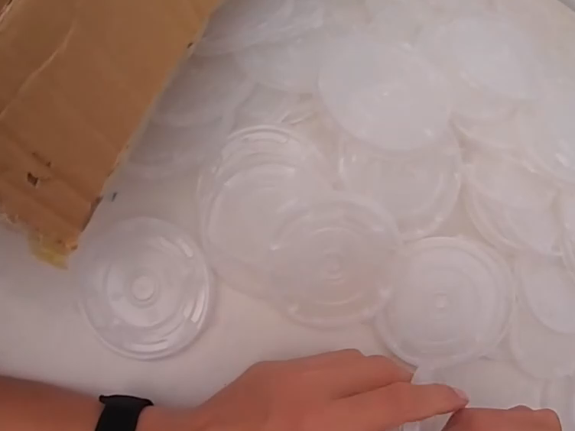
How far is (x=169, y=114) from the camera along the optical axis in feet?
0.952

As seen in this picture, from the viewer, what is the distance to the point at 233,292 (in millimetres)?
296

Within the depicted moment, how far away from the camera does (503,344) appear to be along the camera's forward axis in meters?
0.310

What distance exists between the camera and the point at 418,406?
0.206 metres

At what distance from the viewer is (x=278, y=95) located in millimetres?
302

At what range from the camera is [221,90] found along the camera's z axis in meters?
0.291

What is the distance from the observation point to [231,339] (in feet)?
0.945

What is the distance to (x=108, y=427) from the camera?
222 mm

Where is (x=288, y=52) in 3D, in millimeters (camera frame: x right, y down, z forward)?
(-2, -109, 305)

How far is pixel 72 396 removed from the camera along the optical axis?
0.222 metres
